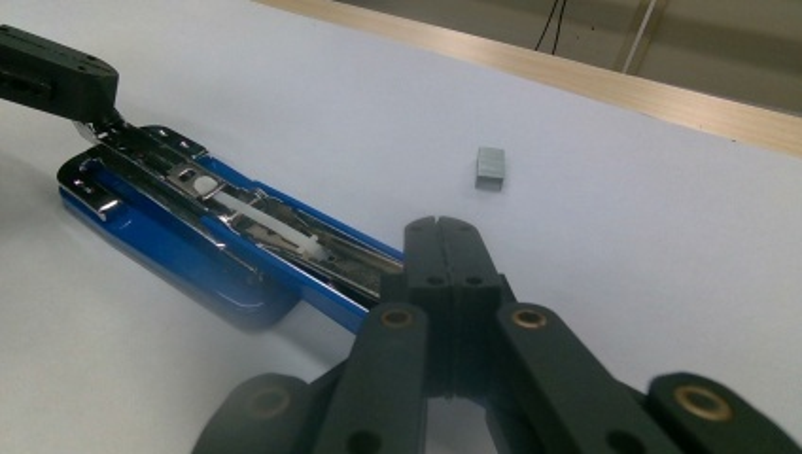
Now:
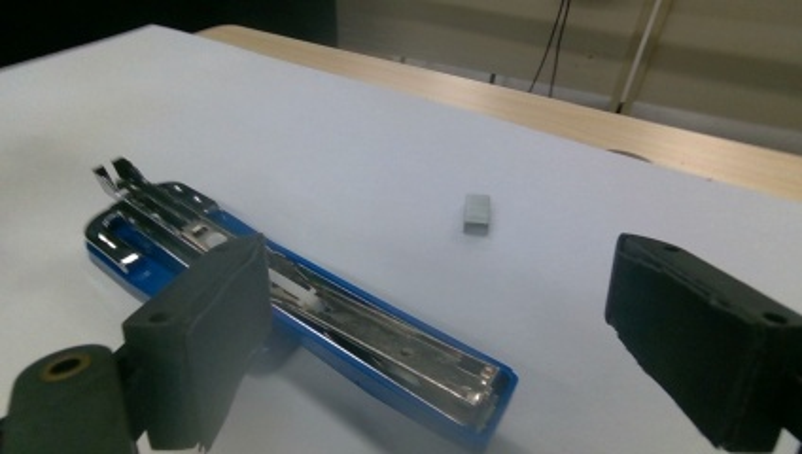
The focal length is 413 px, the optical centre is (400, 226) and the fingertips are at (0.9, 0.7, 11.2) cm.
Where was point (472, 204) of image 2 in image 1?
[486, 158]
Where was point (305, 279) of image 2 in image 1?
[306, 225]
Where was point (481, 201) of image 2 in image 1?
[494, 155]
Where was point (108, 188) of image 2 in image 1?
[85, 131]
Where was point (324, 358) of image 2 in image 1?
[325, 309]
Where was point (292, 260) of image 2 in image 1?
[290, 205]
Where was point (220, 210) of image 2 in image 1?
[209, 157]
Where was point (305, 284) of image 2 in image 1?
[306, 231]
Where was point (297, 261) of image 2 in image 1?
[296, 207]
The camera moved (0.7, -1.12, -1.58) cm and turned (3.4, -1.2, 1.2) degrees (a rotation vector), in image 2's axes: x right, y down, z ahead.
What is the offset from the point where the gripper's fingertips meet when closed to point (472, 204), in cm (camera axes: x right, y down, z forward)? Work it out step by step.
Match in image 1: (486, 158)
Lens distortion: small
Corrected for the turn = (486, 158) rotated by (-3.4, 1.2, -1.2) degrees = (493, 181)
Shift in y = 181 - 204 = -23 px
Pixels from centre = 181 - 226 = -45 px
Depth = (focal length × move down - pixels from centre × move ahead) / shift = (413 × (-1.12) - (-45) × (-1.58)) / (-23) = (-462.56 - 71.1) / (-23) = -533.66 / (-23) = 23.2 cm
Right of the camera = (x - centre x) × depth / focal length = (472 - 400) × 23.2 / 413 = 4.0 cm
Down from the camera = (y - centre y) × depth / focal length = (204 - 226) × 23.2 / 413 = -1.2 cm
Offset = (right, down, depth) - fingertips = (4.0, -1.2, 23.2) - (0.9, 0.7, 11.2) = (3.1, -1.9, 12.0) cm
Between the fingers? no
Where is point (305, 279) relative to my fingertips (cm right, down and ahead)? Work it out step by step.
Match in image 1: (306, 225)
Lens distortion: small
Corrected for the turn = (306, 225) rotated by (-3.4, 1.2, -1.2) degrees = (315, 251)
Shift in y = 251 - 279 = -28 px
Pixels from centre = 251 - 226 = 25 px
Depth = (focal length × move down - pixels from centre × move ahead) / shift = (413 × (-1.12) - 25 × (-1.58)) / (-28) = (-462.56 - (-39.5)) / (-28) = -423.06 / (-28) = 15.1 cm
Right of the camera = (x - centre x) × depth / focal length = (305 - 400) × 15.1 / 413 = -3.5 cm
Down from the camera = (y - centre y) × depth / focal length = (279 - 226) × 15.1 / 413 = 1.9 cm
Offset = (right, down, depth) - fingertips = (-3.5, 1.9, 15.1) - (0.9, 0.7, 11.2) = (-4.4, 1.2, 3.9) cm
Between the fingers? no
